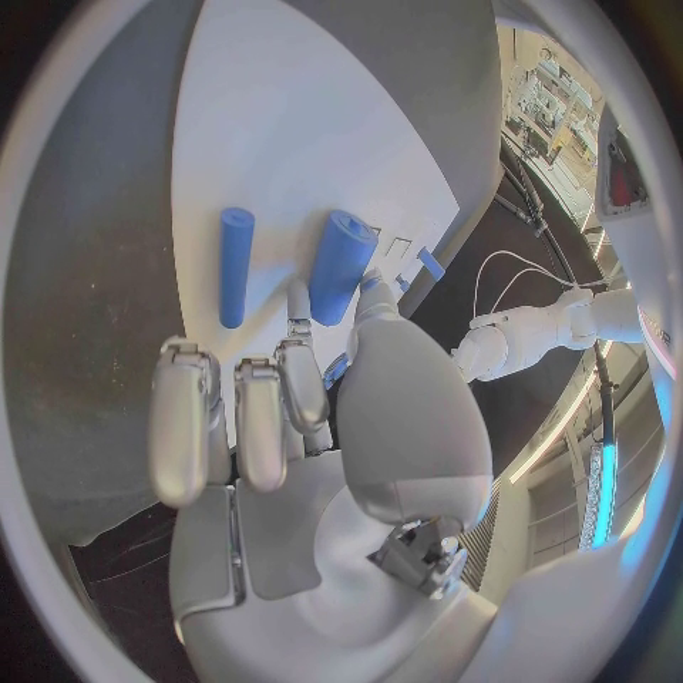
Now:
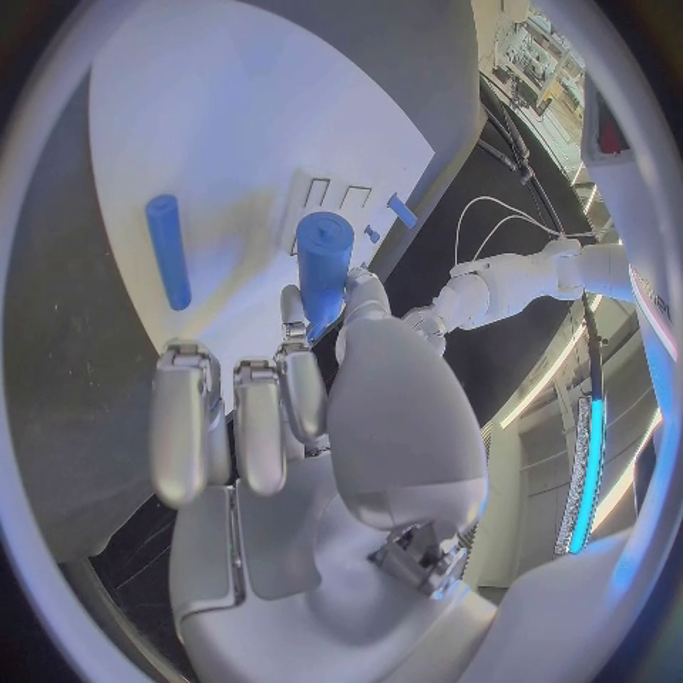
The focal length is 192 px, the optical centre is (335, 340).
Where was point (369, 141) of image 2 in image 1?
[412, 196]
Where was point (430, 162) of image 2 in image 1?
[455, 217]
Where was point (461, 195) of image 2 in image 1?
[480, 250]
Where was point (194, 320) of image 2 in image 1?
[234, 342]
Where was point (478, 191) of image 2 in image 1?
[496, 245]
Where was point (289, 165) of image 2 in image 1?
[348, 210]
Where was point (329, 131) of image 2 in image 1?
[383, 184]
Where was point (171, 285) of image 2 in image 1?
[229, 301]
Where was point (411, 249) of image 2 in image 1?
[430, 300]
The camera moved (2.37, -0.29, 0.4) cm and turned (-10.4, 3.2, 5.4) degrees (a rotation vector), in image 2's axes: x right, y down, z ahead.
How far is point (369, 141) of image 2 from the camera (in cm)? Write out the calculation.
Same point in image 1: (412, 196)
Lens distortion: too large to triangulate
Depth by eye ≈ 13.2 cm
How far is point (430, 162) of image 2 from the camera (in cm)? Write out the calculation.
Same point in image 1: (455, 217)
Lens distortion: too large to triangulate
Depth by eye ≈ 26.4 cm
